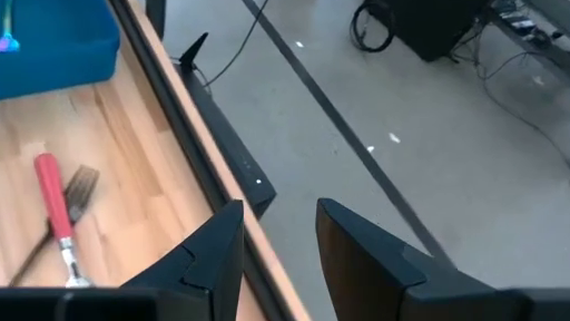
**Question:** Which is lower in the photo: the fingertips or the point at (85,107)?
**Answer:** the fingertips

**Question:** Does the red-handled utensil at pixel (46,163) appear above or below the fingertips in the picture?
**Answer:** above

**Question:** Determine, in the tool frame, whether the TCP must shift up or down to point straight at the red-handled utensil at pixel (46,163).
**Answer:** down

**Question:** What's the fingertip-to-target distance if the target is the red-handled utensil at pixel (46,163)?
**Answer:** approximately 326 millimetres

